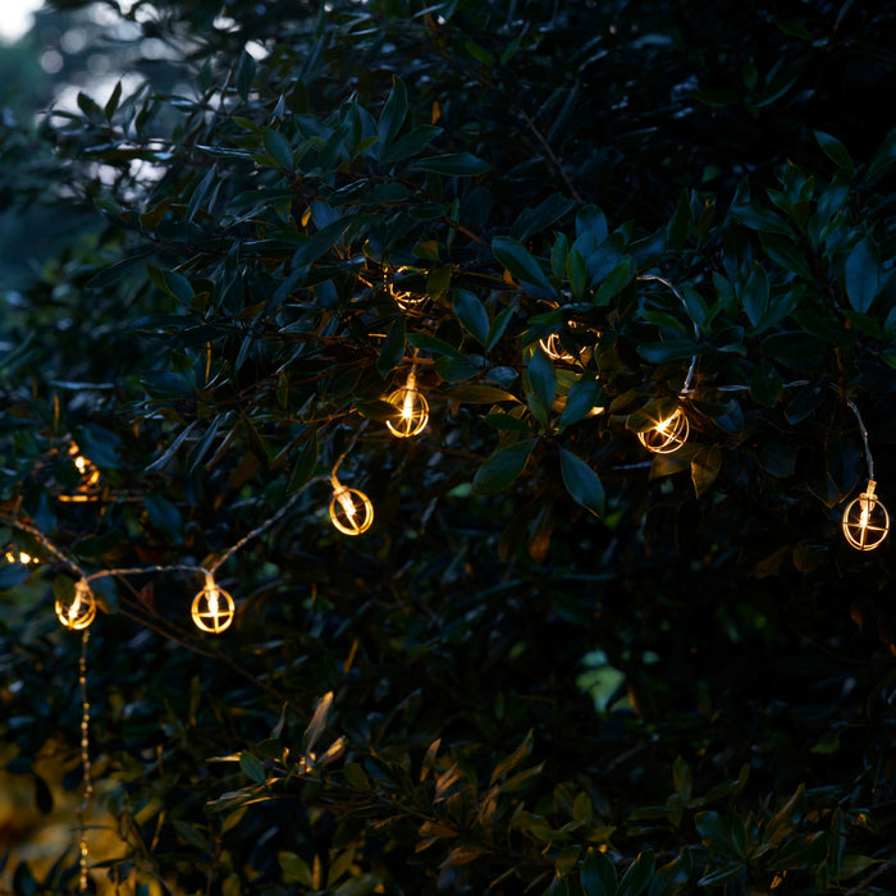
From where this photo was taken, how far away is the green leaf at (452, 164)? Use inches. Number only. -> 61.0
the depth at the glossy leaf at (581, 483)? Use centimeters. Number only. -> 145.2
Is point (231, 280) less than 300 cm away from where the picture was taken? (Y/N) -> Y
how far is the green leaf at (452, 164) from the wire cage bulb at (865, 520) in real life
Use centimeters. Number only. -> 56.8
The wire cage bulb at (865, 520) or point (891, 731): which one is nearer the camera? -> wire cage bulb at (865, 520)
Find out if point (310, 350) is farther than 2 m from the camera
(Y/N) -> N
